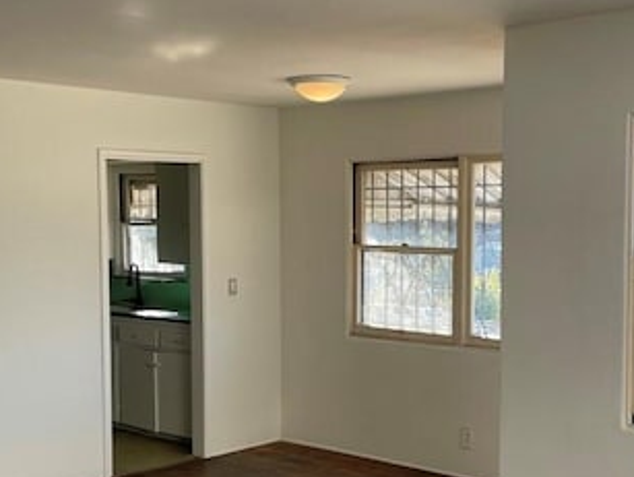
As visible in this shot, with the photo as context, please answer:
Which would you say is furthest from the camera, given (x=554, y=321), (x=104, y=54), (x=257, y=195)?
(x=257, y=195)

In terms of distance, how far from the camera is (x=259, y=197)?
22.1ft

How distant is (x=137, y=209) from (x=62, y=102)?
8.09ft

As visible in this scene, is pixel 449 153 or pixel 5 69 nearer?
pixel 5 69

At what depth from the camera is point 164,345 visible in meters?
6.83

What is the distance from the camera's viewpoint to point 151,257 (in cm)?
788

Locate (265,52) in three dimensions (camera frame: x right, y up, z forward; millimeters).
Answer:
(-234, 846, 4384)

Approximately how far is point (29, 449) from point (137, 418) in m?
1.69

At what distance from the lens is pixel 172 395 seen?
679cm

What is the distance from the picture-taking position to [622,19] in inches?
141

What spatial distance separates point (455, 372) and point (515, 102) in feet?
7.92

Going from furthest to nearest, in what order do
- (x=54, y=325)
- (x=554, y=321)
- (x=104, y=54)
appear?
(x=54, y=325) > (x=104, y=54) > (x=554, y=321)

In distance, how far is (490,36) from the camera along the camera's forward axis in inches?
158

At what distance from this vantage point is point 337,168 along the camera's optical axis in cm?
649

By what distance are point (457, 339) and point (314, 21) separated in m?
2.78

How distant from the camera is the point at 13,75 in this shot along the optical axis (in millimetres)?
5140

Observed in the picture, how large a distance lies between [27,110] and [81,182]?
519 millimetres

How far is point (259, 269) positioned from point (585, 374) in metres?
3.40

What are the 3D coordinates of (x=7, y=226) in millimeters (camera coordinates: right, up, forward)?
(-1723, 65, 5326)

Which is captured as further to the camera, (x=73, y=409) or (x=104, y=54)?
(x=73, y=409)

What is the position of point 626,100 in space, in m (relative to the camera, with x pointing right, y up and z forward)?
(1.17, 0.52, 3.57)

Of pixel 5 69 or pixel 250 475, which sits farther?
pixel 250 475

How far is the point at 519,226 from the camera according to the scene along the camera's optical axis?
387 cm
